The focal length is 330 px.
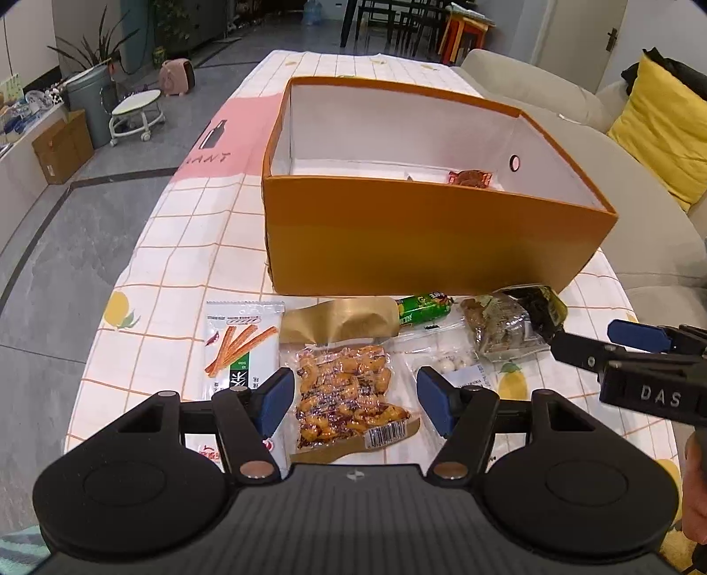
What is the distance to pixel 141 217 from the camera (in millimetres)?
870

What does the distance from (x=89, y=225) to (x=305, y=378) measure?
1.107m

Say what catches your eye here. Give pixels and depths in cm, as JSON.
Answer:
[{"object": "orange box", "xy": [423, 247], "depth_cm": 23.3}]

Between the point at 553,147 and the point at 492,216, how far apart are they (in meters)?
0.191

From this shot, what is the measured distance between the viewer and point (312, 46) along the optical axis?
2456 mm

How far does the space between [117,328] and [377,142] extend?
351 mm

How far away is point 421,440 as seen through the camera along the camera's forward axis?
0.686 ft

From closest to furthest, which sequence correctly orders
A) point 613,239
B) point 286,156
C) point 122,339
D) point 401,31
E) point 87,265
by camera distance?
1. point 122,339
2. point 286,156
3. point 613,239
4. point 87,265
5. point 401,31

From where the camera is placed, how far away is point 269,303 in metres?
0.257

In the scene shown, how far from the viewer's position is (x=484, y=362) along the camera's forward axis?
0.827 feet

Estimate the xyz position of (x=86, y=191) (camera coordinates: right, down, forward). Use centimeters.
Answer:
(-106.8, -41.8, 93.9)

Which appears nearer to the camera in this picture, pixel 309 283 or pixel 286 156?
pixel 309 283

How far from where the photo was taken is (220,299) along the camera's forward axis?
25.7 cm

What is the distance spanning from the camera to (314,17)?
331.9cm

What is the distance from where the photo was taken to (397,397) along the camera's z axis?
22.9 cm

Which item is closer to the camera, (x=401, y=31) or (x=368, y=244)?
(x=368, y=244)

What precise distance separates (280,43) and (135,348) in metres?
3.448

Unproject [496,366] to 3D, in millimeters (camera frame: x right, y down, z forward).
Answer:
(117, 58, 252)
